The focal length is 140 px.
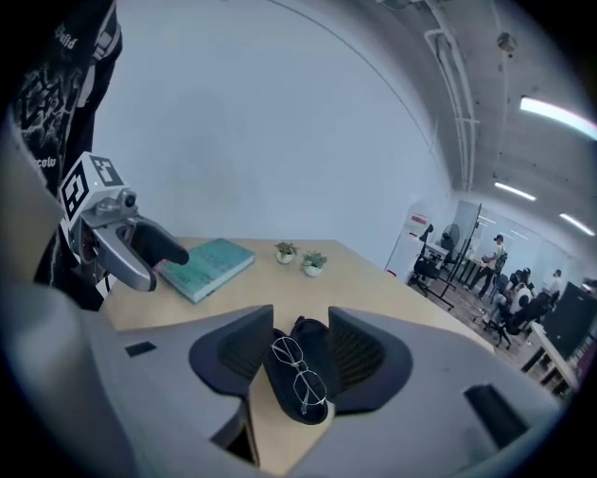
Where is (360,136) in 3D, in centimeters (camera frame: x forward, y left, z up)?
(80.0, -42.6, 69.7)

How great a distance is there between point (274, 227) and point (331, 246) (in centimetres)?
34.8

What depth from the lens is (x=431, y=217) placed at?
1422mm

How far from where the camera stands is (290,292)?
1.269 ft

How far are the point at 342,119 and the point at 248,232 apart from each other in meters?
0.863

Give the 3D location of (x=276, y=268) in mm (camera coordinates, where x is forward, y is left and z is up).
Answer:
(490, 76, -103)

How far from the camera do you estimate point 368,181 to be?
98.9 centimetres

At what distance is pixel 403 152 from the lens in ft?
3.587

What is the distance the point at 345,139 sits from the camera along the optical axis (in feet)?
2.487

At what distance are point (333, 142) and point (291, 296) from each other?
2.757 feet

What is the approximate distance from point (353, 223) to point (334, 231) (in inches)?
7.88

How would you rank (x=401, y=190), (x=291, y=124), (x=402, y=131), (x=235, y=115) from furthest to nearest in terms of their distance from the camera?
(x=401, y=190) > (x=402, y=131) > (x=291, y=124) > (x=235, y=115)

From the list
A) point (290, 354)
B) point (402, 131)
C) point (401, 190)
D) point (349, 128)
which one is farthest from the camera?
point (401, 190)

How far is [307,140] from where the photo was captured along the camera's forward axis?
2.158 feet

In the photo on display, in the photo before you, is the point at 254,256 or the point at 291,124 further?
the point at 291,124

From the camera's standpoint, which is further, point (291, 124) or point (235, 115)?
point (291, 124)

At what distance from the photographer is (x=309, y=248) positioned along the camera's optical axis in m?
0.729

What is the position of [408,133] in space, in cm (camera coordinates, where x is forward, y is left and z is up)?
(103.7, -112.9, 107.7)

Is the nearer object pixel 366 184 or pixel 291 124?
pixel 291 124

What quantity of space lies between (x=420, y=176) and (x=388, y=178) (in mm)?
925

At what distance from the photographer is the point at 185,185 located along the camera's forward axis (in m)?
0.485

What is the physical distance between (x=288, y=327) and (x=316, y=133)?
86.1 centimetres

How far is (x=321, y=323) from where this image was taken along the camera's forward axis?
262mm
